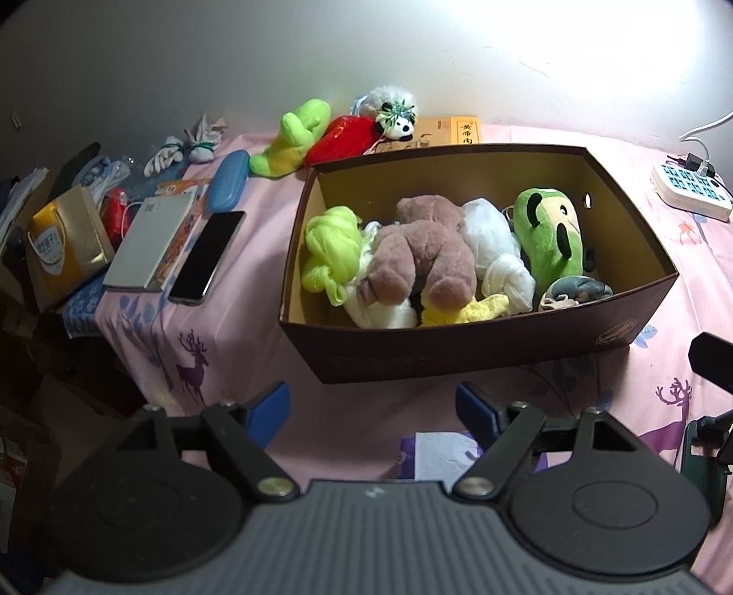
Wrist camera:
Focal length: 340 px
- Depth to point (191, 386), please. In inches, please.
- About 16.4 in from the camera.
- Find a lime-green plush. Give the pixel, then the depth in inches.
- (293, 140), 19.7 in
- Is there a yellow book in view?
- yes
- Say the depth of the dark phone seen at (209, 256). In inches, please.
- Looks like 17.9 in.
- Where in the image can you see a small panda-faced plush?
- (394, 117)
